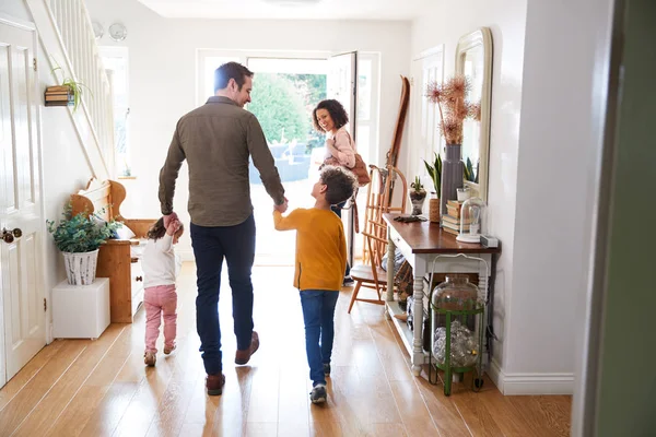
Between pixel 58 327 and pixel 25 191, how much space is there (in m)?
0.94

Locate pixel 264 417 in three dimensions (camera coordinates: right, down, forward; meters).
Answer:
(-0.30, 0.95, 3.21)

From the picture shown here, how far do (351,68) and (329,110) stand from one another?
0.87 metres

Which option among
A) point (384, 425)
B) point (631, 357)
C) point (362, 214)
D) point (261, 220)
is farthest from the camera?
point (261, 220)

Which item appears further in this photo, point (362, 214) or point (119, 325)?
point (362, 214)

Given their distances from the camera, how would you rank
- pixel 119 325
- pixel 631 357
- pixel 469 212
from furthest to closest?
pixel 119 325, pixel 469 212, pixel 631 357

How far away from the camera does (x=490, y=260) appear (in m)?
3.68

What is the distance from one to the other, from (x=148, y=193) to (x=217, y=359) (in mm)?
3684

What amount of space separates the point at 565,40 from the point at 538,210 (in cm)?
83

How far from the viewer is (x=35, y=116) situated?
158 inches

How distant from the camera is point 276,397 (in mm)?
3469

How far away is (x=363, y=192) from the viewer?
7.02 metres

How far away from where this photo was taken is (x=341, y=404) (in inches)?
133

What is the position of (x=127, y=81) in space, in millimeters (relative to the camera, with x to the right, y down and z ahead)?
(-2011, -1375, 6781)

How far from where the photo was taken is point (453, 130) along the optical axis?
13.3ft

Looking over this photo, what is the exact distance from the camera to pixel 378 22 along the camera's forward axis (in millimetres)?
6594

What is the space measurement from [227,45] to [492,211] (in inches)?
151

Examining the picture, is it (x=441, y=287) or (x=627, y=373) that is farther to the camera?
(x=441, y=287)

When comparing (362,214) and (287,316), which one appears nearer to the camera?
(287,316)

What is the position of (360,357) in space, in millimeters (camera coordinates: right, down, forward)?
(196, 845, 4102)

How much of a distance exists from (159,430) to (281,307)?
224 cm

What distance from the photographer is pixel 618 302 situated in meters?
0.74

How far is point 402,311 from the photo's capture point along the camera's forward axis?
182 inches
